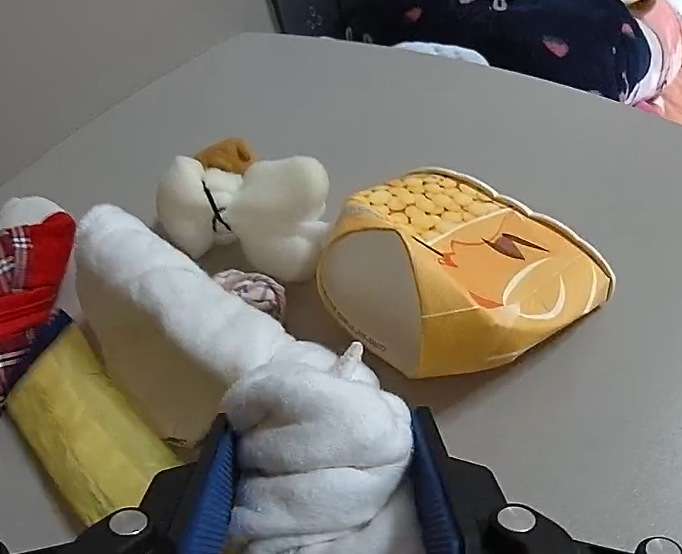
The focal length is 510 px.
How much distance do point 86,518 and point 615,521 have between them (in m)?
0.160

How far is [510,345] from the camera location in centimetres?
13.5

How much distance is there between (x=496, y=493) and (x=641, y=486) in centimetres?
7.3

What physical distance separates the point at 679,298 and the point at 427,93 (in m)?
0.195

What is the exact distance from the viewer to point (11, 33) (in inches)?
11.94

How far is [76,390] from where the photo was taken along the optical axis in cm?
16.1

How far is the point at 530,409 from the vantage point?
0.482 feet

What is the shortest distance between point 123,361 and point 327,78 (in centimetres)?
25.6

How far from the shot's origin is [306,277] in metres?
0.198

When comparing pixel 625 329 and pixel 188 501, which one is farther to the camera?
pixel 625 329

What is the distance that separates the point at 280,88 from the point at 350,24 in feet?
0.757

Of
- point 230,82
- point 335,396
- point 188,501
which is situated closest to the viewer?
point 188,501

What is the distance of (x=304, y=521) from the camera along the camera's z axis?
0.304 ft

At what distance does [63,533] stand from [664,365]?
0.217 metres

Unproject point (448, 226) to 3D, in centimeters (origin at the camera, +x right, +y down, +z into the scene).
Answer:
(3.8, -1.8, 17.5)

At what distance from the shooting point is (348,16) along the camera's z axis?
53.2 centimetres

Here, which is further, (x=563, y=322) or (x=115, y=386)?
(x=115, y=386)

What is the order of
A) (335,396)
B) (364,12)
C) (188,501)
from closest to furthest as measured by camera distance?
(188,501)
(335,396)
(364,12)

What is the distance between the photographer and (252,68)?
38.5cm

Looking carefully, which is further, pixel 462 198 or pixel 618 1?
pixel 618 1

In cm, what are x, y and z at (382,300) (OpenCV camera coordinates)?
(1.1, 0.6, 13.5)

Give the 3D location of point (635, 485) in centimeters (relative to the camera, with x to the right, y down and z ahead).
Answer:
(8.8, 6.0, 12.2)

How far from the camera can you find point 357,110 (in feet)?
0.969
